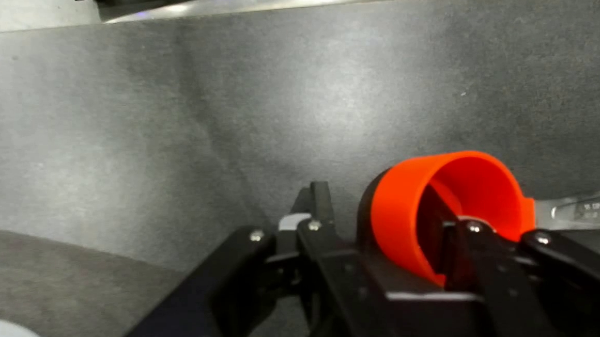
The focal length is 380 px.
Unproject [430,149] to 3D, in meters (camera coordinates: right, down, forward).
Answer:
(0.063, -0.009, 0.181)

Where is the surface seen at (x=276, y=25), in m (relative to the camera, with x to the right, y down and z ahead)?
(-0.011, -0.067, 0.177)

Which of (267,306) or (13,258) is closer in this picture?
(267,306)

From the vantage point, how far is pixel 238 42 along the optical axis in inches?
6.89

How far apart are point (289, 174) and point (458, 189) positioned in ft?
0.260

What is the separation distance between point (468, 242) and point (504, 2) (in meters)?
0.137

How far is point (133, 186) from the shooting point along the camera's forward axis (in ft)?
0.554

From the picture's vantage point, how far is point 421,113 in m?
0.181

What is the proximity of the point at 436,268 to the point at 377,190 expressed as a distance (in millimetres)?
44

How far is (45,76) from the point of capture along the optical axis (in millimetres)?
167

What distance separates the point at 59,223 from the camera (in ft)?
0.544

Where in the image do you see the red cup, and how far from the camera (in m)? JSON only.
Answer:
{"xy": [394, 212], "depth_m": 0.152}

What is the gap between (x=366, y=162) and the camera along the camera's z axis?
178 mm

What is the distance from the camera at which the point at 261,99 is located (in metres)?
0.175

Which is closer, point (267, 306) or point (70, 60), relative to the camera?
point (267, 306)

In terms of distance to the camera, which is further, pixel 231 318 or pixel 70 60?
pixel 70 60

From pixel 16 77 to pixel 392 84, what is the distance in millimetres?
168

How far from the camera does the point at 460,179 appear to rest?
6.74 inches
